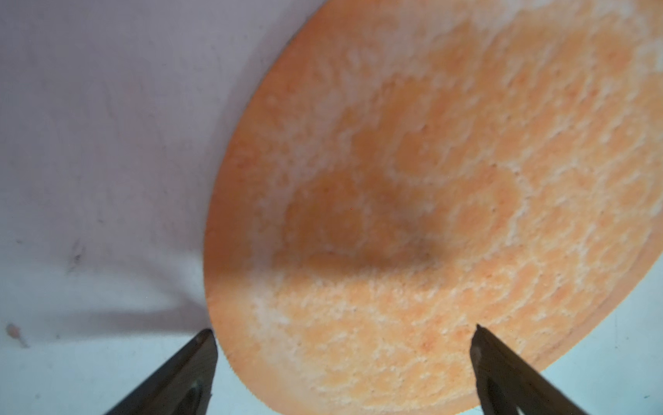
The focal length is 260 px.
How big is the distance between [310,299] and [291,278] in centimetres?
1.3

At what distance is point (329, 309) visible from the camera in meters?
0.11

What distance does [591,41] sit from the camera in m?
0.07

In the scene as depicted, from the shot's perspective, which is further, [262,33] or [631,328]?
[631,328]

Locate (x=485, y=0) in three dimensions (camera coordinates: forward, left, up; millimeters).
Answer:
(66, -41, 52)

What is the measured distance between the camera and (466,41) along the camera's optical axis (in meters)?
0.07

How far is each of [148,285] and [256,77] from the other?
0.07 m

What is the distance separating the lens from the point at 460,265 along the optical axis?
0.11 meters

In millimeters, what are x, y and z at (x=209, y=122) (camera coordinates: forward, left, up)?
(71, 33, 22)

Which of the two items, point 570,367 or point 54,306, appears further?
point 570,367

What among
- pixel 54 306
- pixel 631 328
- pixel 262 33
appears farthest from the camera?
pixel 631 328

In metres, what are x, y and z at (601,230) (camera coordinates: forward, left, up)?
(0.115, -0.124, -0.010)

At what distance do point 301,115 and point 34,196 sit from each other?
0.07m

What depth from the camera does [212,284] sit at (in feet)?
0.30

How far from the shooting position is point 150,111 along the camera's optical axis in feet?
0.22

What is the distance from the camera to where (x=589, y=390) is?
0.656 feet

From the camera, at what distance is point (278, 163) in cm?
7.8

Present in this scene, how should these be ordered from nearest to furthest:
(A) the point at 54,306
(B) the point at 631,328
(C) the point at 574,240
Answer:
1. (A) the point at 54,306
2. (C) the point at 574,240
3. (B) the point at 631,328

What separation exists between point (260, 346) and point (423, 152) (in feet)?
0.32

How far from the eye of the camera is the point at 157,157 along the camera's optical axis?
7.3 centimetres

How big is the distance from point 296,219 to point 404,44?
5.8cm

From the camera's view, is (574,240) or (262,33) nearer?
(262,33)

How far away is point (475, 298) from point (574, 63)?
9.5 cm
